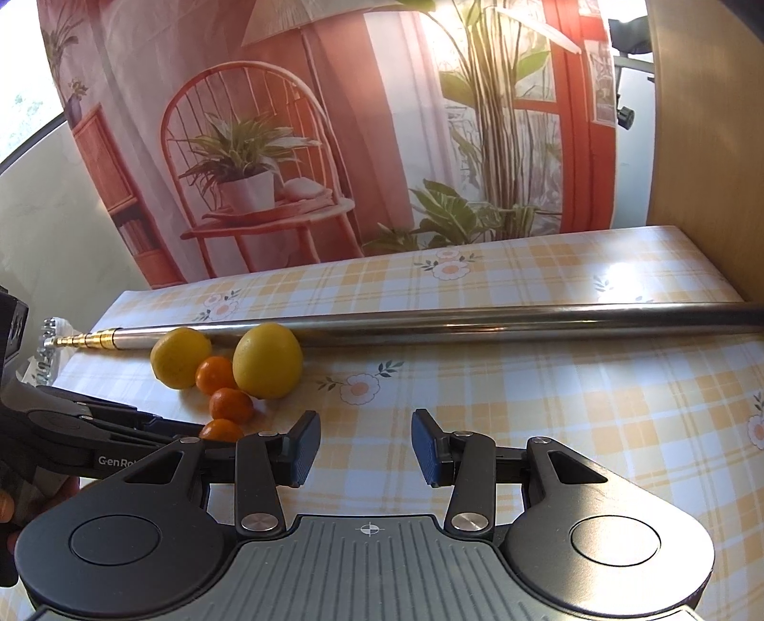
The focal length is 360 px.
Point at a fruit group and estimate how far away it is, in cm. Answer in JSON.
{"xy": [269, 354], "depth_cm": 25.6}
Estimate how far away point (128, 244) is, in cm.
86.1
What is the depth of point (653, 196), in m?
0.345
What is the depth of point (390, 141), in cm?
55.5
